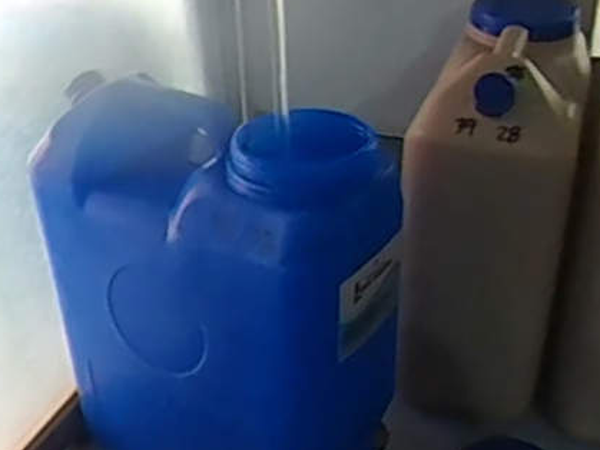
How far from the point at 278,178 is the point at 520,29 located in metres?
0.355

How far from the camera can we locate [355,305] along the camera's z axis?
70.5 centimetres

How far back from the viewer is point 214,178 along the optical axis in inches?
27.12

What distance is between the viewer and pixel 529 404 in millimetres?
935

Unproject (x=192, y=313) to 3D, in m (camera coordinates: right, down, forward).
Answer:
(-0.088, 0.073, 0.715)

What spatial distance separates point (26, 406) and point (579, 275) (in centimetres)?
56.8

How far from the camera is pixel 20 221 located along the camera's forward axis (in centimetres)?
82.4

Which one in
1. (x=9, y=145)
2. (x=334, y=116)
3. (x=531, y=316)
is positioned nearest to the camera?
(x=334, y=116)

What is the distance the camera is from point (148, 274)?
0.729 metres

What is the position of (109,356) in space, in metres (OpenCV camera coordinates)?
(-0.178, 0.124, 0.822)

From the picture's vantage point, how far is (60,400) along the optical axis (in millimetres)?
902

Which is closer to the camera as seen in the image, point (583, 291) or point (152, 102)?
point (152, 102)

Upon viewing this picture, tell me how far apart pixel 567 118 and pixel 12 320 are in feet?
1.864

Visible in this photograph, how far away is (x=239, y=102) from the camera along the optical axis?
109.9 centimetres

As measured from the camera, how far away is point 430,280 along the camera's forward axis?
90.1cm

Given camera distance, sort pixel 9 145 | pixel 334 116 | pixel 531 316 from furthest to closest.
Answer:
pixel 531 316 → pixel 9 145 → pixel 334 116

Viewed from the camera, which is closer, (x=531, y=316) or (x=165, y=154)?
(x=165, y=154)

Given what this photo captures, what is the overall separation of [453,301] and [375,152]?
28.1 cm

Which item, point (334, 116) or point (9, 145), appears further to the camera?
point (9, 145)

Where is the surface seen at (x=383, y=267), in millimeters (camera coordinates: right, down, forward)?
(71, 36, 729)

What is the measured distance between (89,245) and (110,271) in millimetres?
32

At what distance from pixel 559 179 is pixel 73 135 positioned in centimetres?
44.0

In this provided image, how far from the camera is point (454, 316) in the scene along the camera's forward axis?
3.001ft
